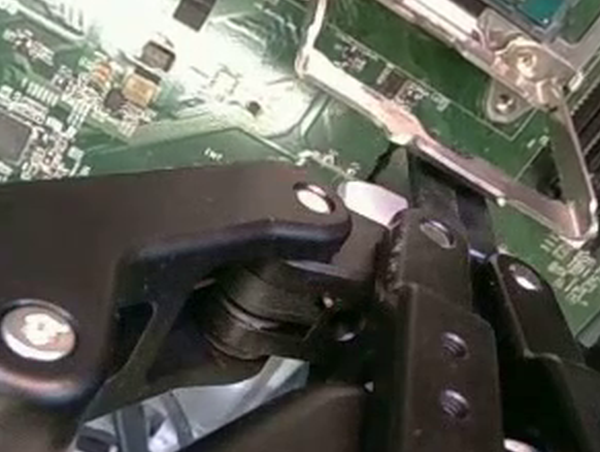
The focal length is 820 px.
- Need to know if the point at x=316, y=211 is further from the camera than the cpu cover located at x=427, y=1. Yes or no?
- no
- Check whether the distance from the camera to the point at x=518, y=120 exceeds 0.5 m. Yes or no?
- no
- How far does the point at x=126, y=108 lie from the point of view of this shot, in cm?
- 20.5 cm
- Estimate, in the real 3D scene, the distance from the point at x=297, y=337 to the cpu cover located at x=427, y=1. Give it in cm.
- 10.0 cm
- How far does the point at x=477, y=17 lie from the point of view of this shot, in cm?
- 18.4 cm
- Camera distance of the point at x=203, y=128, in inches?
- 8.1 in
